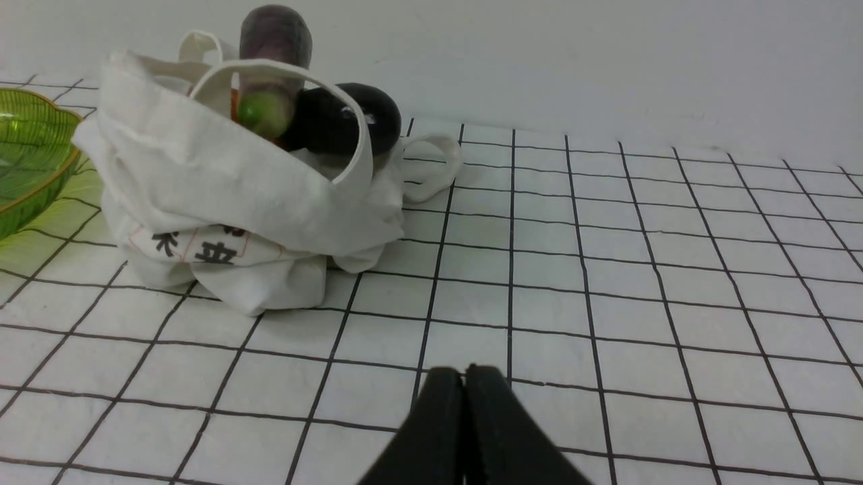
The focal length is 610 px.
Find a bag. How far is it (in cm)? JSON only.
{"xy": [229, 217], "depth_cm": 29.3}
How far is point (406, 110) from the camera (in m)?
0.60
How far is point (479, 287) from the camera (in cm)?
39.5
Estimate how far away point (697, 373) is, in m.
0.34
